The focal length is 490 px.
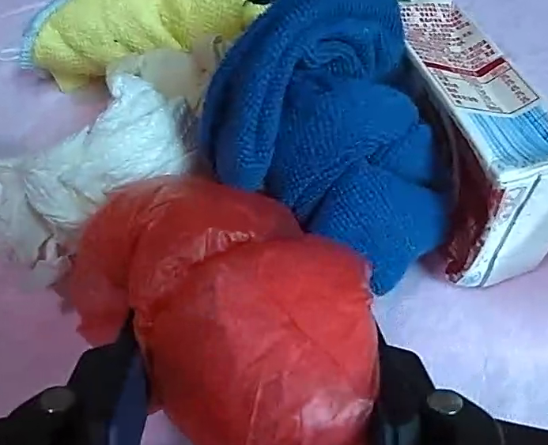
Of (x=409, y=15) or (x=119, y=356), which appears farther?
(x=409, y=15)

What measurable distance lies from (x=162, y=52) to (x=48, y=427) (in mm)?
141

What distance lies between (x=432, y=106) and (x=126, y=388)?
0.10 meters

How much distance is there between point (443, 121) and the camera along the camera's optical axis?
12.2 centimetres

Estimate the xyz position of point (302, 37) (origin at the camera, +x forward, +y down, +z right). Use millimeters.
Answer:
(105, -42, 7)

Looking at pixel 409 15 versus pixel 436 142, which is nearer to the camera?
pixel 436 142

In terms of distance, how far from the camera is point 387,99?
115 millimetres

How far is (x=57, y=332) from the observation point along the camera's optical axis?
142 mm

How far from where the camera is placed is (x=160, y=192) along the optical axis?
4.62 inches

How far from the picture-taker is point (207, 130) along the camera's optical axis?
0.383 feet

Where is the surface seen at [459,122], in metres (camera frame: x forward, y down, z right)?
(0.116, -0.025, 0.048)

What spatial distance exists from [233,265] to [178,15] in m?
0.13

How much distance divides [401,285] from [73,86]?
0.18 m

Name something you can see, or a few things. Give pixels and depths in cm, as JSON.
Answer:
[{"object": "blue cloth", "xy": [321, 110], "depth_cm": 11.1}, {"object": "crumpled red plastic bag", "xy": [250, 339], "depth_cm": 8.6}, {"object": "yellow cloth", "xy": [147, 7], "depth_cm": 17.9}, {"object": "milk carton", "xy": [494, 118], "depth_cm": 11.6}]

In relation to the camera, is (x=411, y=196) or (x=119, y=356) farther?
(x=411, y=196)

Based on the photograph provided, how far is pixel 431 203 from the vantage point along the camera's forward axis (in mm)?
121

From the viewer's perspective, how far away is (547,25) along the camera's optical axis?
231 mm

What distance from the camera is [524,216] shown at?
0.11 m
